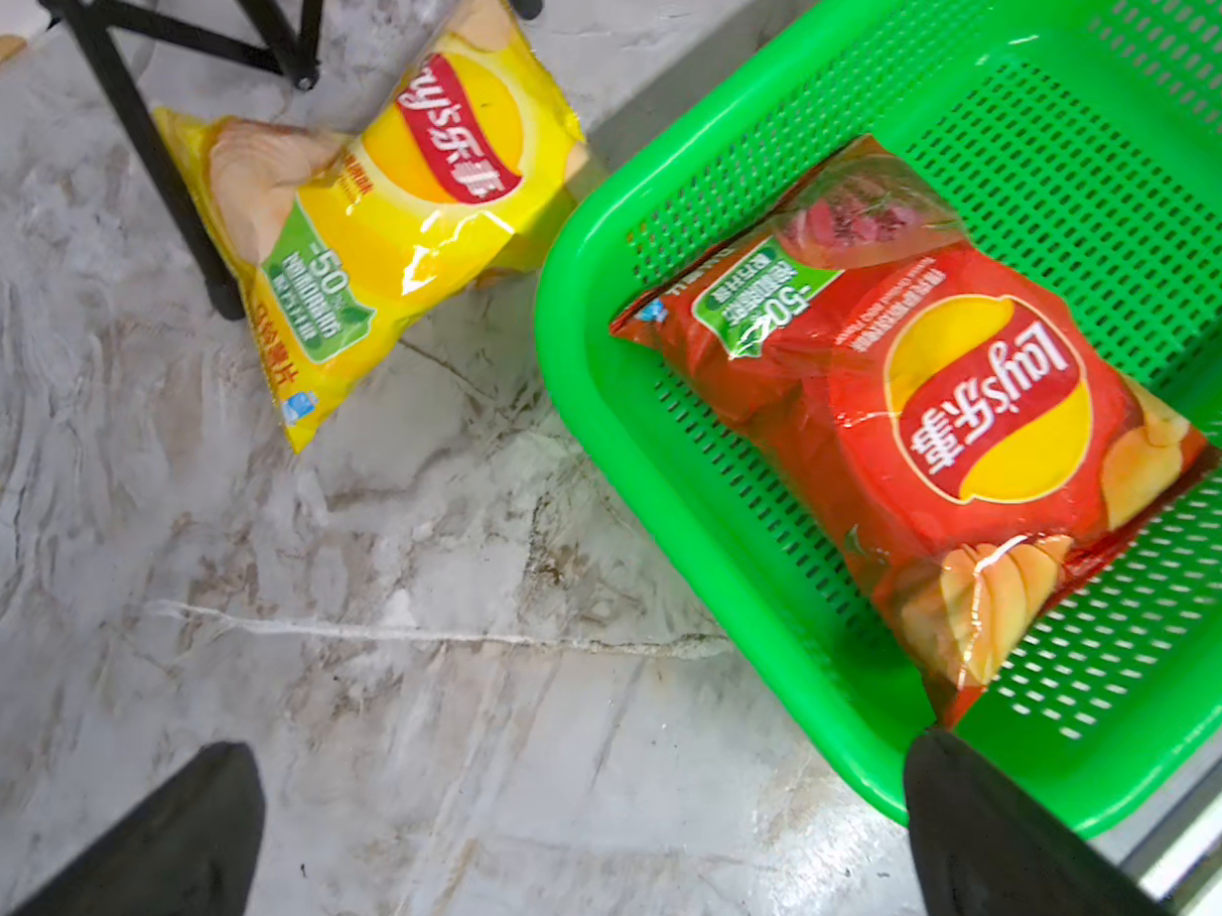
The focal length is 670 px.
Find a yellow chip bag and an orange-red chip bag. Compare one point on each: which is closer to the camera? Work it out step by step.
Yellow chip bag: pixel (356, 228), depth ≈ 28.5 cm
Orange-red chip bag: pixel (979, 459), depth ≈ 24.7 cm
Depths: 24.7 < 28.5
Closer to the camera: orange-red chip bag
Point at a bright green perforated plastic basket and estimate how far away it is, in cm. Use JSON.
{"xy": [1217, 104], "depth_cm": 32.6}
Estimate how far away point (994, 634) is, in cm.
23.9
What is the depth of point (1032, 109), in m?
0.357
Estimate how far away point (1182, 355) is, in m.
0.323
